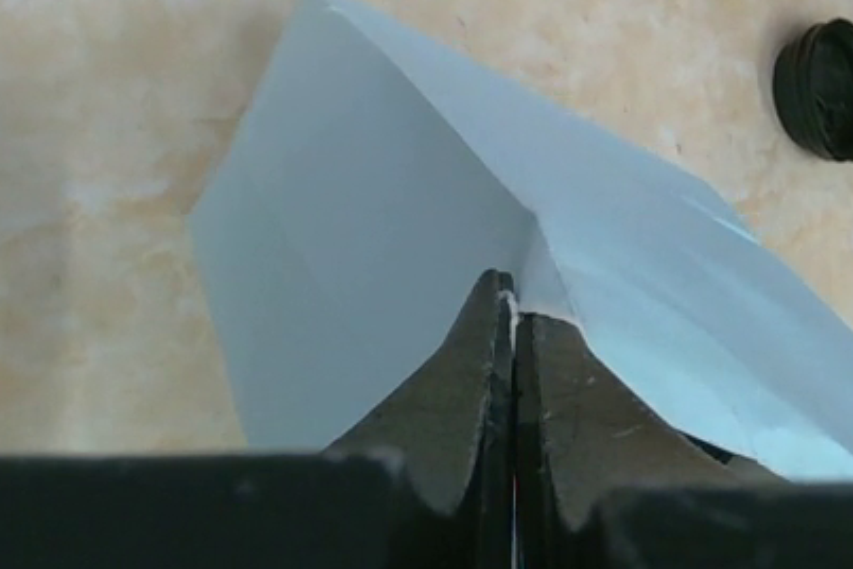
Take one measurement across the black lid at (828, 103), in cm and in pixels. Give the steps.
True span ≈ 9.1 cm
Endpoints: (828, 22), (828, 158)
Apparent span = 158 − 22 = 136 px
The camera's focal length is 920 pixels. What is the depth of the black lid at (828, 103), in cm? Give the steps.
Depth = focal length × true span ÷ apparent span = 920 × 9.1 ÷ 136 = 61.6 cm
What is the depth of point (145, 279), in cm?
34.5
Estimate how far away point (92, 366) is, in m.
0.329
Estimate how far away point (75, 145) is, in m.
0.337
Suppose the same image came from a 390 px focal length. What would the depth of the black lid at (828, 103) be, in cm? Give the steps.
Depth = focal length × true span ÷ apparent span = 390 × 9.1 ÷ 136 = 26.1 cm
